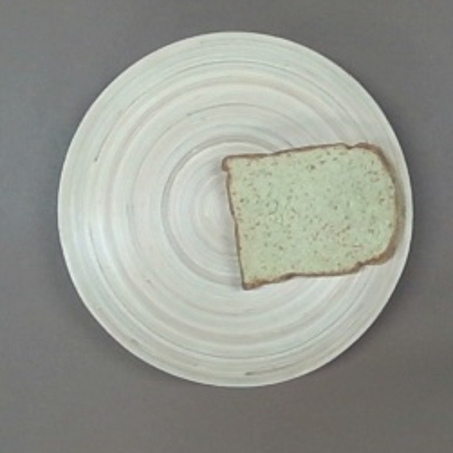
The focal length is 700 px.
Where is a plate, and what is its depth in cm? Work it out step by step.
Pixel: (147, 221)
Edges: (234, 33), (234, 385)
Span in the image = 385 - 33 = 352 px
Actual span ≈ 30.5 cm
Distance = focal length · actual span / span in the image = 700 · 30.5 / 352 = 60.7 cm
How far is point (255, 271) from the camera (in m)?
0.604
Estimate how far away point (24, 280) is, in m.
0.638
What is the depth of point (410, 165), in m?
0.639
